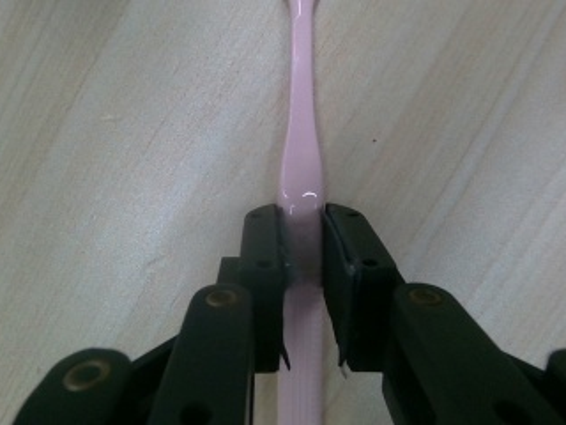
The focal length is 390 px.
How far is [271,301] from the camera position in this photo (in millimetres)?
72

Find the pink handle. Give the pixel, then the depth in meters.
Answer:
(301,167), 0.107 meters

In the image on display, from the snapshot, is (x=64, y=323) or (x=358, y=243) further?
(x=64, y=323)

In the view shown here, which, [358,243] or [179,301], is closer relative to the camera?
[358,243]

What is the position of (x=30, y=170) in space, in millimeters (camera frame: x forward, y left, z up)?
(108, 74, 12)

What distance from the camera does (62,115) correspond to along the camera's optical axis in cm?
10.8

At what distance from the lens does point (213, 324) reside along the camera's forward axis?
0.204 ft

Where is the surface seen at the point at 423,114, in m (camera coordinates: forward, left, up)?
(0.110, -0.040, 0.028)

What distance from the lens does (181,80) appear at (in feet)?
0.354

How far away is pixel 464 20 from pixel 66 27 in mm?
112

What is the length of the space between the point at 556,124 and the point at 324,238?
0.075 m

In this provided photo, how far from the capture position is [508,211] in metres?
0.112

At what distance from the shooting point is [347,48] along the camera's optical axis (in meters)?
0.109

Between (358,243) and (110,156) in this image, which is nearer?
(358,243)

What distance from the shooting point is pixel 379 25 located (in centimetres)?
10.8

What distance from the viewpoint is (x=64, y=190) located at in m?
0.109
